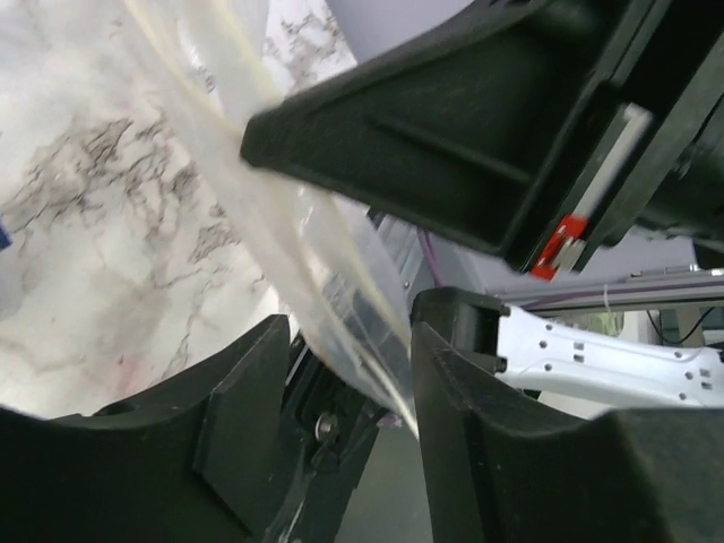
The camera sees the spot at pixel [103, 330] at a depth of 10.3 in.
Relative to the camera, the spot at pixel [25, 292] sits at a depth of 9.2 in.
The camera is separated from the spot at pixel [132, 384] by 10.8 in.
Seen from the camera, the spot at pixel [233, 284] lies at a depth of 13.5 in.
